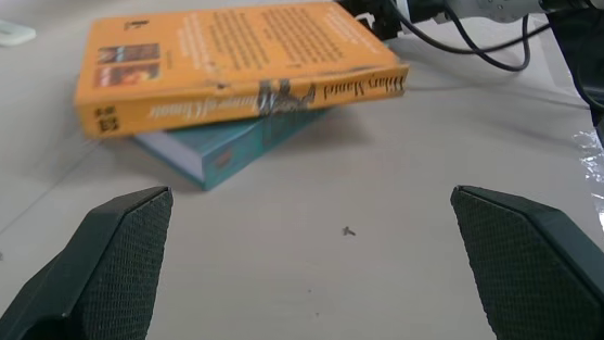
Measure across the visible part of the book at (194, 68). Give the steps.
Actual size ≈ 21.5 cm
Edge pixels: (79, 81), (385, 47)
Size in pixels = √((385 − 79)² + (81 − 47)²) = 308 px
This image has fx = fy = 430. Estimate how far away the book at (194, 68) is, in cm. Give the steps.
Depth = focal length × actual size ÷ size in pixels = 430 × 21.5 ÷ 308 = 30.0 cm
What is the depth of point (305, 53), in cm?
31.0
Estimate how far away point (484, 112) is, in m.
0.375
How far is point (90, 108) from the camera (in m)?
0.260
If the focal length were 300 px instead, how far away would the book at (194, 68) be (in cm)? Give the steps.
Depth = focal length × actual size ÷ size in pixels = 300 × 21.5 ÷ 308 = 20.9 cm
